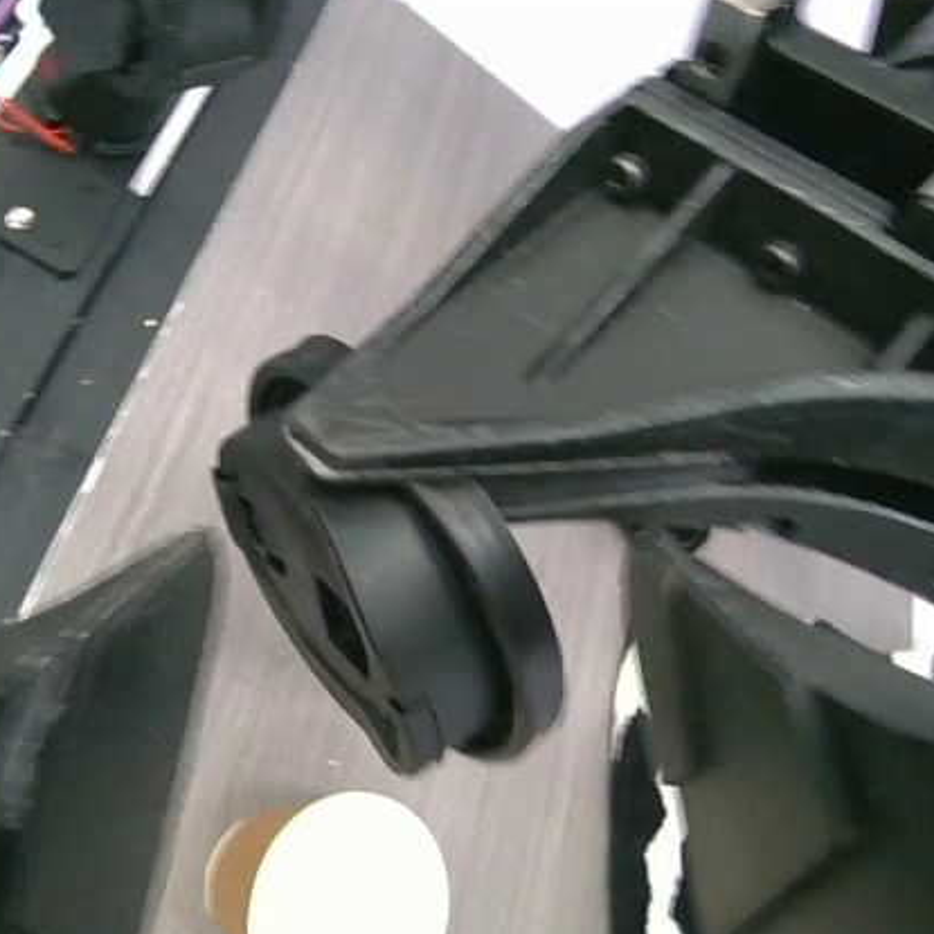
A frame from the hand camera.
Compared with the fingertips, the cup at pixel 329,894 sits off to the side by 1.6 in to the left.
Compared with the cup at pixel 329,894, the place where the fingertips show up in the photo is higher.
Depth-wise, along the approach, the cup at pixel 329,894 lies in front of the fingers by 0.3 in.
